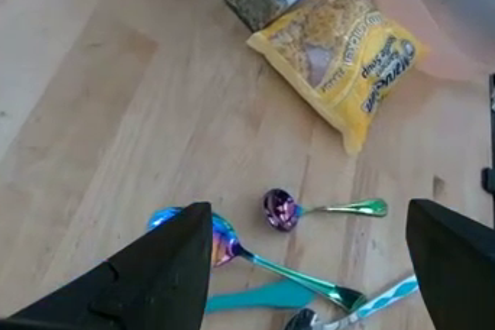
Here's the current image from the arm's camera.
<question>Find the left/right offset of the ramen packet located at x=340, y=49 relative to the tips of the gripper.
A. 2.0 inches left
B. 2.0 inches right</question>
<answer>B. 2.0 inches right</answer>
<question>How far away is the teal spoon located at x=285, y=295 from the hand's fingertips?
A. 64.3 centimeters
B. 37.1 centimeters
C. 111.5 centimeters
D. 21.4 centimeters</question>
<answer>D. 21.4 centimeters</answer>
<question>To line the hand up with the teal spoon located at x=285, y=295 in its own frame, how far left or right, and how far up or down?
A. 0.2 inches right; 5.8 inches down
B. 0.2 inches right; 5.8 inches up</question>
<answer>A. 0.2 inches right; 5.8 inches down</answer>
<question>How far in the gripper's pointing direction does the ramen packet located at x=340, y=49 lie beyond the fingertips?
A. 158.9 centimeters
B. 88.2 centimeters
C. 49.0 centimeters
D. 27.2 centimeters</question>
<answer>D. 27.2 centimeters</answer>
